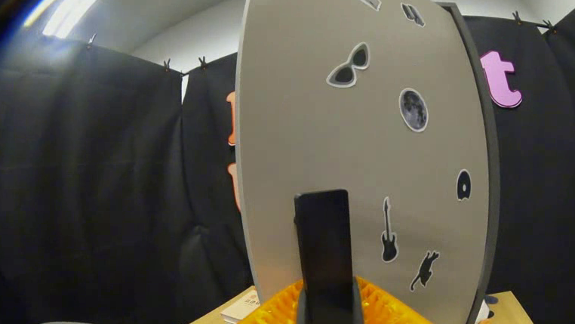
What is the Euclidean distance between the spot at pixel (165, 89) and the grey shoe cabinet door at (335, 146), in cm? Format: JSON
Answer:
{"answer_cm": 139.0}
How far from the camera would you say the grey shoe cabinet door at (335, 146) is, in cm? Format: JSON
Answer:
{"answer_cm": 15.0}
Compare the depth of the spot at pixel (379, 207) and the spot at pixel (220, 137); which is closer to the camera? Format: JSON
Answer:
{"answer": "spot at pixel (379, 207)"}
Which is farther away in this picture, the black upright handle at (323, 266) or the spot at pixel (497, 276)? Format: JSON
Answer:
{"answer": "spot at pixel (497, 276)"}
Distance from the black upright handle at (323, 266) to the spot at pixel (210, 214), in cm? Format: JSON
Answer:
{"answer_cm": 111.4}
